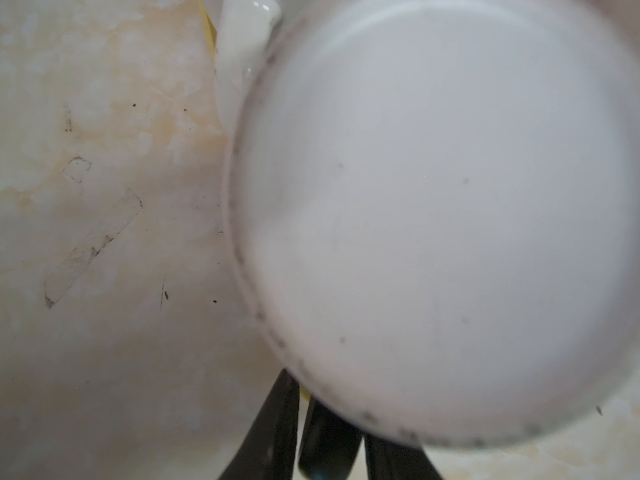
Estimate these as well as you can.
estimated depth of the spot at 214,442: 14.5 centimeters
the spot at 195,256 z distance from camera: 14.7 centimeters
the spot at 158,357 camera depth: 14.7 centimeters
camera depth of the spot at 175,286: 14.7 centimeters
line length the spot at 158,357 to the spot at 260,24: 14.8 centimeters
